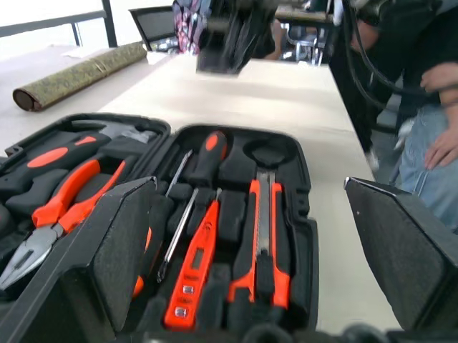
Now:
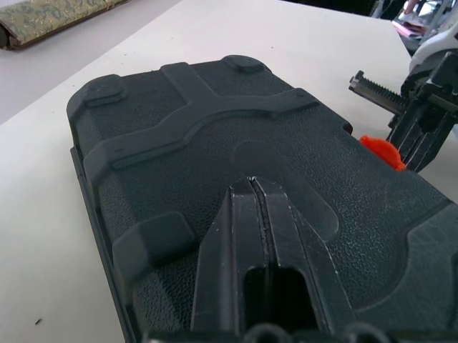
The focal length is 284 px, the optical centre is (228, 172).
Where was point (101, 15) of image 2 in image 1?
[99, 82]
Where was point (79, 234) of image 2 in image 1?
hidden
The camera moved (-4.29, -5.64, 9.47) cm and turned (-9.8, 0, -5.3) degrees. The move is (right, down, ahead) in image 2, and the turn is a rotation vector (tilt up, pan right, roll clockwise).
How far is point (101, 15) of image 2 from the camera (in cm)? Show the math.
In image 1: (99, 82)
Lens distortion: small
Without the rotation = (99, 82) rotated by (9.8, 0, 5.3) degrees = (101, 12)
Parallax in y = 12 - 15 = -3 px, too small to triangulate
Depth ≈ 42.6 cm
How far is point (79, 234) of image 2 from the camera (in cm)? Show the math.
In image 1: hidden, so can't triangulate
Depth ≈ 15.9 cm
